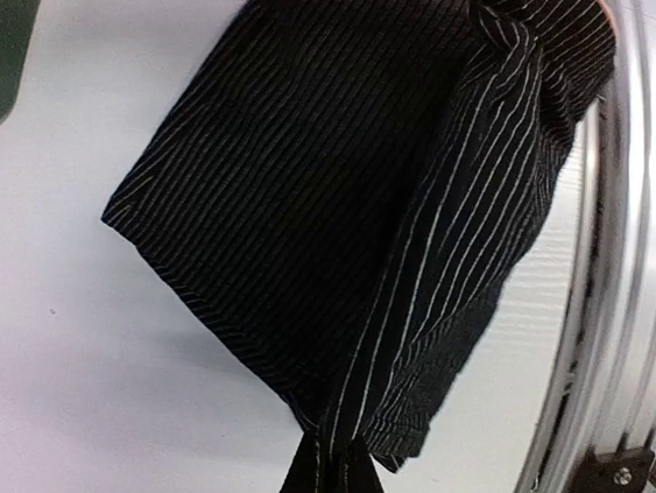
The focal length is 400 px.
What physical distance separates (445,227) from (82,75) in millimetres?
238

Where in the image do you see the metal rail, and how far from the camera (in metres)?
[621, 260], 0.196 metres

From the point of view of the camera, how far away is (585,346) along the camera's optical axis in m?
0.209

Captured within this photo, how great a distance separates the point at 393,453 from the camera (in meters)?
0.215

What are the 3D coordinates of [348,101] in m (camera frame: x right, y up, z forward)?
(0.011, 0.075, 0.198)

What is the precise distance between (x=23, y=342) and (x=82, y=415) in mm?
71

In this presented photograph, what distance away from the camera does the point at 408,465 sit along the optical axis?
0.227 metres

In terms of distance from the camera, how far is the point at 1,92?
0.634ft

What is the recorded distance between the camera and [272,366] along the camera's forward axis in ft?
0.711

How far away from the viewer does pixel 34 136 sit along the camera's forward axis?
0.698ft

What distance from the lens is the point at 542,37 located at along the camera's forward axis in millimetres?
126

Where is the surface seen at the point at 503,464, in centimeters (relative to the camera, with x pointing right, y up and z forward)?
(12.0, -14.9, 22.5)

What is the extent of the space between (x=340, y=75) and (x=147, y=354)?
20.1 cm

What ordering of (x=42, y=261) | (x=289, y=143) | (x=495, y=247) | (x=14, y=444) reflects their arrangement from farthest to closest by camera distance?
(x=14, y=444) → (x=42, y=261) → (x=289, y=143) → (x=495, y=247)

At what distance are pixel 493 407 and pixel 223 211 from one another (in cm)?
20.0

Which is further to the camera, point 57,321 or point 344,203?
point 57,321

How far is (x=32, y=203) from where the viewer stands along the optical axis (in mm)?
218

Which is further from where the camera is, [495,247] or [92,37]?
[92,37]
